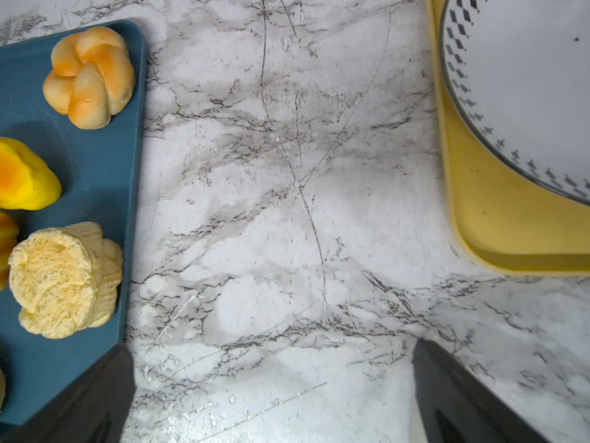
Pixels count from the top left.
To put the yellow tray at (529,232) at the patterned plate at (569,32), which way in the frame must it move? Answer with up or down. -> up
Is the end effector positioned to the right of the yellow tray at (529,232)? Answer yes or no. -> No
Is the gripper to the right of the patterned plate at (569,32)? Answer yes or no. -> No
